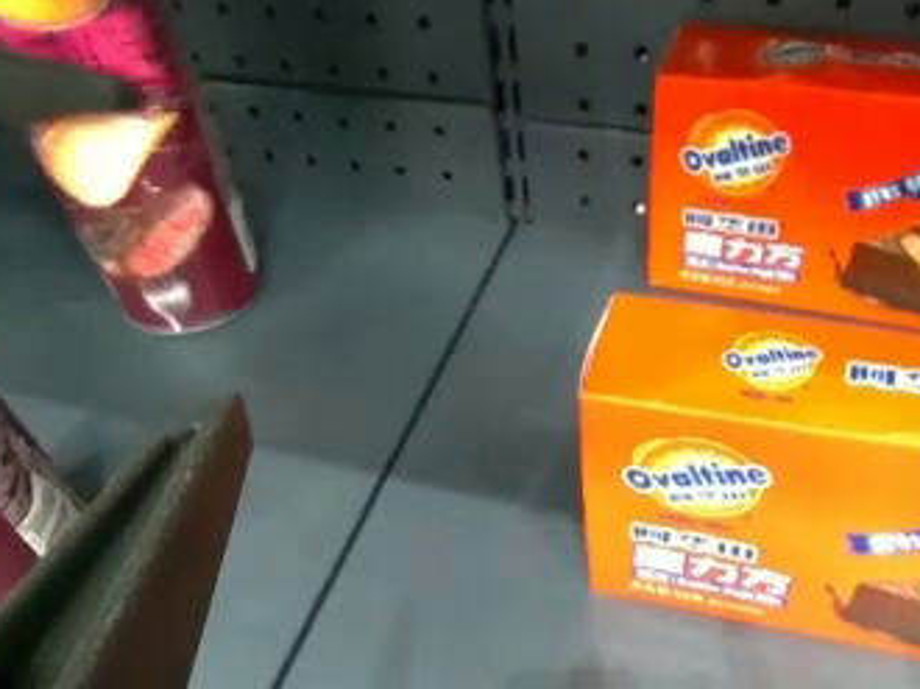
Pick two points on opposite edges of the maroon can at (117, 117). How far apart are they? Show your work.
True span ≈ 6.5 cm
Opposite edges: (37, 158), (194, 79)
Span in the image = √((194 - 37)² + (158 - 79)²) = 176 px
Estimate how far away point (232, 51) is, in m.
0.401
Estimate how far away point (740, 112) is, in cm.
31.3
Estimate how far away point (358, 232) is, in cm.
42.6
